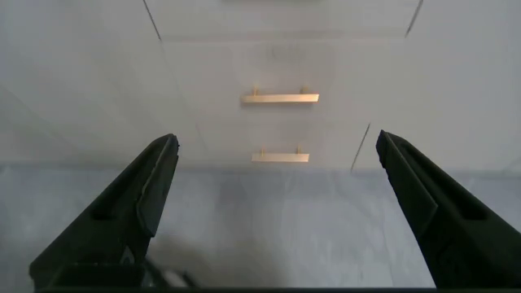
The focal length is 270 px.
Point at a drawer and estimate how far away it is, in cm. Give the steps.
Pixel: (190, 20)
Edges: (154, 20), (410, 20)
Size in pixels = 410 − 154 = 256 px
Real size ≈ 40.0 cm
Depth = focal length × real size / size in pixels = 270 × 40.0 / 256 = 42.2 cm
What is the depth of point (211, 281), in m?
0.704
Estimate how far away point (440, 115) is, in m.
0.593
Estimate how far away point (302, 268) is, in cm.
71.7
